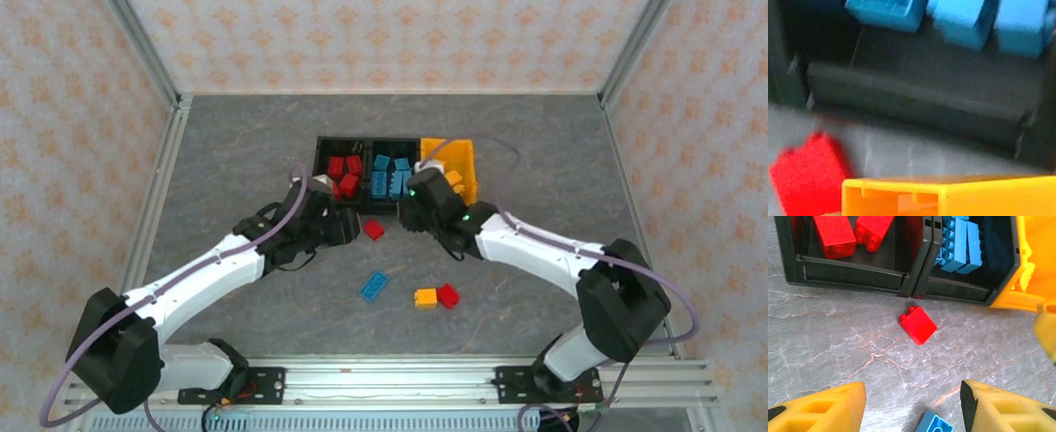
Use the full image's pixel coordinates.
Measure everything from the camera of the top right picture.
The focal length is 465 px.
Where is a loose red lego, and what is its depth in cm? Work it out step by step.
Pixel: (810, 176)
Opposite edges: (775, 191), (850, 163)
Apparent size = √((850 − 775)² + (191 − 163)²) = 80 px
True size ≈ 3.5 cm
Distance = focal length × true size ÷ apparent size = 465 × 3.5 ÷ 80 = 20.3 cm
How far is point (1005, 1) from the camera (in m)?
0.194
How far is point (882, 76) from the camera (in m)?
0.183
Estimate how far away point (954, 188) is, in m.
0.074
